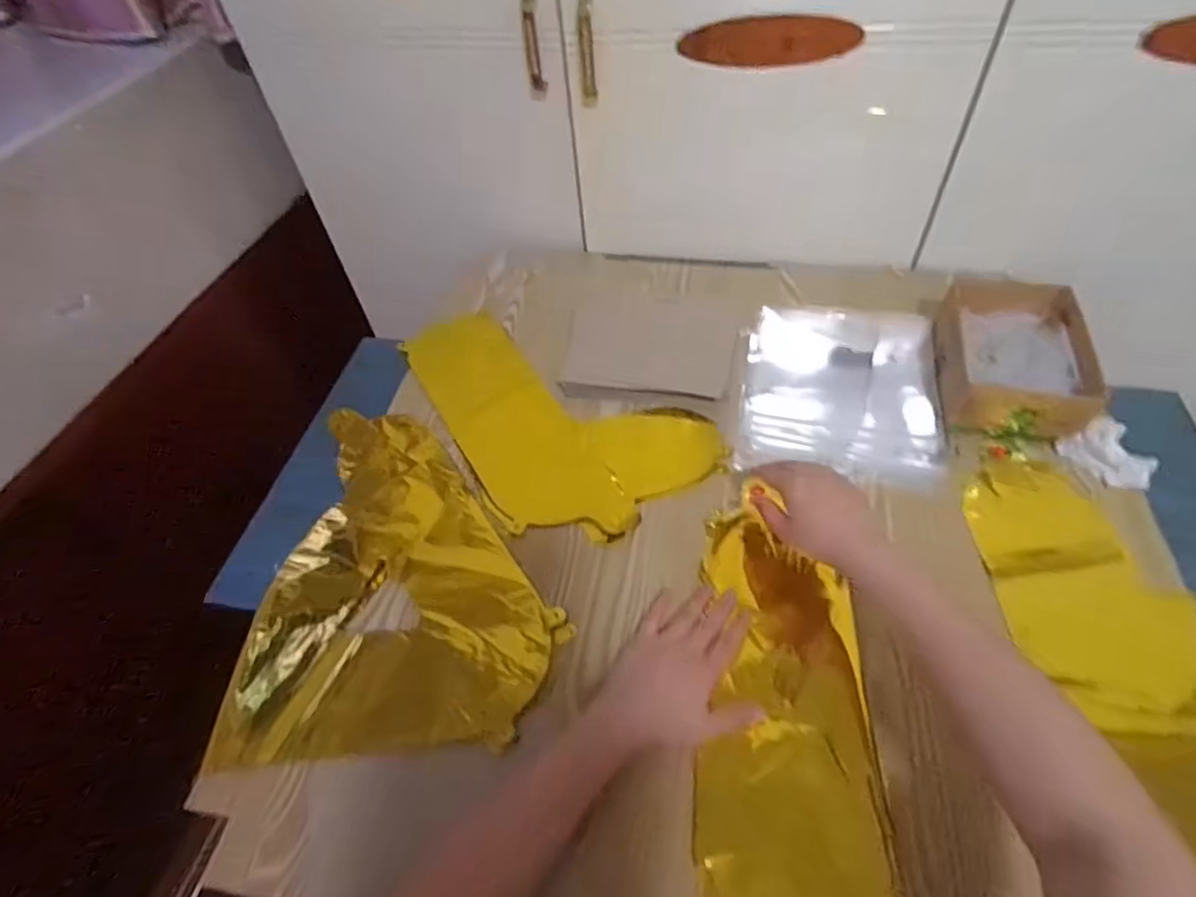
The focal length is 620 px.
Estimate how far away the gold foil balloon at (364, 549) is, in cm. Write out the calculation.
Edges: (246, 634), (570, 634)
True size ≈ 31.1 cm
Apparent size = 570 − 246 = 324 px
Depth = focal length × true size ÷ apparent size = 620 × 31.1 ÷ 324 = 59.5 cm
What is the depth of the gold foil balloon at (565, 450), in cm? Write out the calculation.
Edges: (405, 342), (697, 482)
True size ≈ 37.6 cm
Apparent size = √((697 − 405)² + (482 − 342)²) = 324 px
Depth = focal length × true size ÷ apparent size = 620 × 37.6 ÷ 324 = 72.0 cm
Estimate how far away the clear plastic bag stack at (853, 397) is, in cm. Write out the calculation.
Edges: (732, 436), (945, 436)
True size ≈ 24.1 cm
Apparent size = 945 − 732 = 213 px
Depth = focal length × true size ÷ apparent size = 620 × 24.1 ÷ 213 = 70.2 cm
